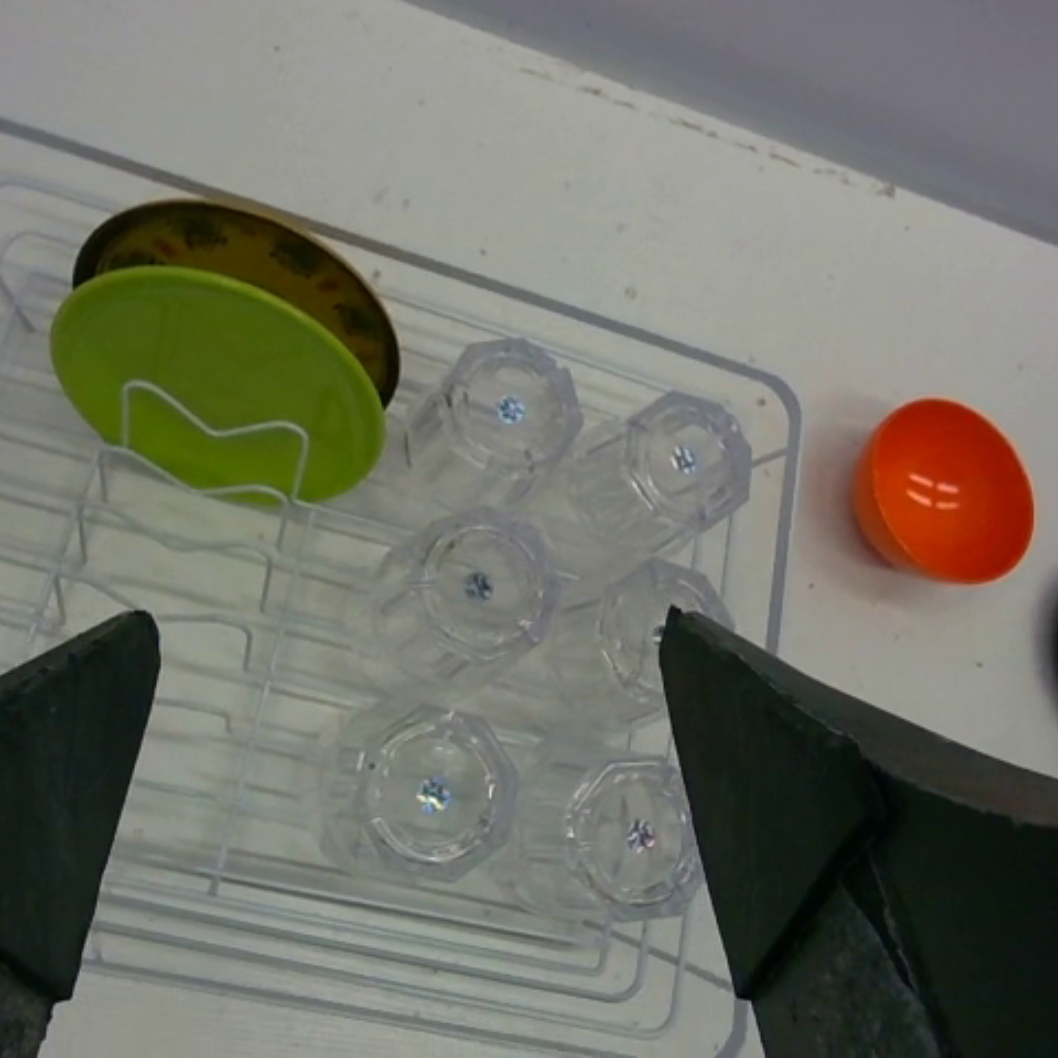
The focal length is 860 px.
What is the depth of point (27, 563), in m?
0.418
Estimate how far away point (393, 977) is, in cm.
41.1
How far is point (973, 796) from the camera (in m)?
0.069
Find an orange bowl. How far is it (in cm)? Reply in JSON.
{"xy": [946, 512], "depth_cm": 52.9}
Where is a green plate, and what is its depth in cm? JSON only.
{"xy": [230, 351], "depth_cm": 35.2}
